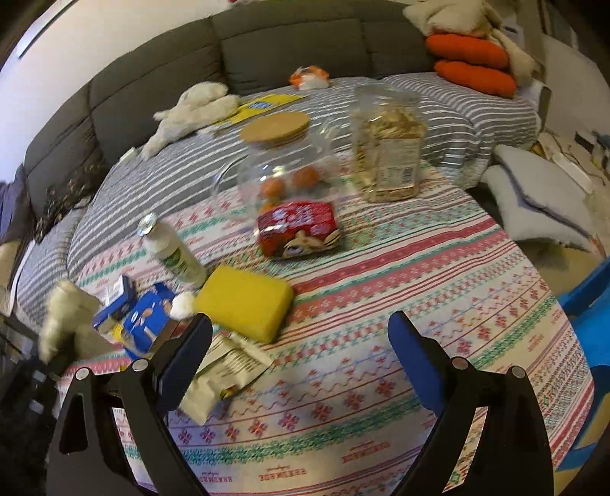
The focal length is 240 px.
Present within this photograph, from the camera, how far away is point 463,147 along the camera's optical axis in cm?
45.7

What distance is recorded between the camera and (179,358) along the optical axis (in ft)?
0.250

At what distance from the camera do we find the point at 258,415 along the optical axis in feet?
0.558

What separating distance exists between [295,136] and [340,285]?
0.165 m

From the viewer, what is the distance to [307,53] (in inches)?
24.84

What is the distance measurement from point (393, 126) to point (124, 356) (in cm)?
44.3

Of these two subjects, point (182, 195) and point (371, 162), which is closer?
point (371, 162)

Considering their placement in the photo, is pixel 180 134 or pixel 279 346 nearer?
pixel 279 346

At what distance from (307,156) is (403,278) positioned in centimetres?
17.1

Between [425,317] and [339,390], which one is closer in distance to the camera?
[339,390]

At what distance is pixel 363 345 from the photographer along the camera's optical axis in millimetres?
196

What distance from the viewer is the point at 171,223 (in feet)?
1.167

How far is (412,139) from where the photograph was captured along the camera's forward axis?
0.776 ft

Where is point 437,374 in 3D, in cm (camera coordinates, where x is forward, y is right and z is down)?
(6.3, 4.7, 4.2)

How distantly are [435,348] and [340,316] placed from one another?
0.474 feet

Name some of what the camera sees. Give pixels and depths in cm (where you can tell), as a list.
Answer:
- white bottle [172,252]: 21.2 cm
- cork-lidded glass jar [278,168]
- red snack bag [299,229]: 23.5 cm
- pale flattened packet [225,372]: 18.1 cm

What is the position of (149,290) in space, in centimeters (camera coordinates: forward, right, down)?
(28.8, -21.7, 5.4)

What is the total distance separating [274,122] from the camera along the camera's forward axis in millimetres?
246
